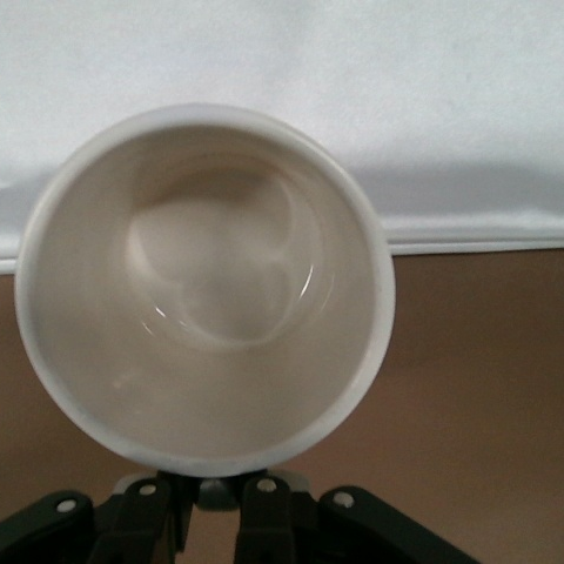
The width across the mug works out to 9.5cm.
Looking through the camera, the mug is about 18.6cm away.
